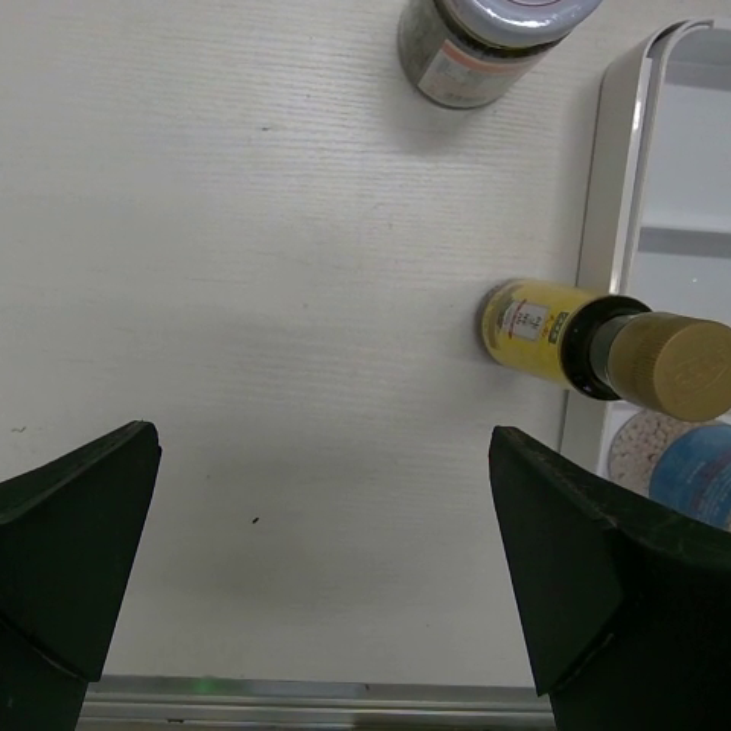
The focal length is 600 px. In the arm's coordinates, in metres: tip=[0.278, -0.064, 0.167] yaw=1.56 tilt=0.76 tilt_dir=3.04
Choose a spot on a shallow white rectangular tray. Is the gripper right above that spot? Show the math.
Shallow white rectangular tray: pixel (713, 201)
Spot straight below the gripper: (307, 363)
Offset right in the picture ≈ 0.202 m
Offset up in the picture ≈ 0.081 m
Picture right, in the arm's axes = (cos(yaw), sin(yaw)) = (cos(1.56), sin(1.56)) = (0.011, 1.000)
Picture up, in the arm's axes = (-sin(yaw), cos(yaw)) = (-1.000, 0.011)
Move = offset right × picture right + offset up × picture up = 0.202 × (0.011, 1.000) + 0.081 × (-1.000, 0.011) = (-0.079, 0.203) m
Goal = tip + move = (0.278, -0.064) + (-0.079, 0.203) = (0.199, 0.139) m
Length of the move = √((-0.079)² + 0.203²) = 0.218 m
Lined up (within 0.02 m)? 0.218 ≥ 0.02, so no
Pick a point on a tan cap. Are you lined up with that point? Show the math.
Tan cap: pixel (679, 366)
Spot straight below the gripper: (307, 363)
Offset right in the picture ≈ 0.096 m
Offset up in the picture ≈ 0.017 m
Picture right, in the arm's axes = (cos(yaw), sin(yaw)) = (cos(1.56), sin(1.56)) = (0.011, 1.000)
Picture up, in the arm's axes = (-sin(yaw), cos(yaw)) = (-1.000, 0.011)
Move = offset right × picture right + offset up × picture up = 0.096 × (0.011, 1.000) + 0.017 × (-1.000, 0.011) = (-0.016, 0.096) m
Goal = tip + move = (0.278, -0.064) + (-0.016, 0.096) = (0.262, 0.032) m
Length of the move = √((-0.016)² + 0.096²) = 0.097 m
Lined up (within 0.02 m)? 0.097 ≥ 0.02, so no
